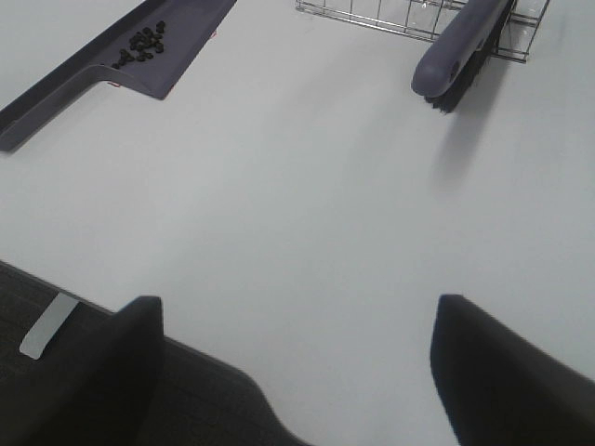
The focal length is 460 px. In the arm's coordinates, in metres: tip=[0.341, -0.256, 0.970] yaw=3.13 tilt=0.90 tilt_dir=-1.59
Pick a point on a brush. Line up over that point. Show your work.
Brush: pixel (447, 70)
Spot straight below the gripper: (285, 429)
Error right in the picture ≈ 0.115 m
Error up in the picture ≈ 0.228 m
Picture right, in the arm's axes = (cos(yaw), sin(yaw)) = (cos(3.13), sin(3.13)) = (-1.000, 0.012)
Picture up, in the arm's axes = (-sin(yaw), cos(yaw)) = (-0.012, -1.000)
Move = error right × picture right + error up × picture up = 0.115 × (-1.000, 0.012) + 0.228 × (-0.012, -1.000) = (-0.118, -0.227) m
Target = tip + move = (0.341, -0.256) + (-0.118, -0.227) = (0.223, -0.483) m
Length of the move = √((-0.118)² + (-0.227)²) = 0.256 m
Lined up already (within 0.02 m)? 0.256 ≥ 0.02, so no
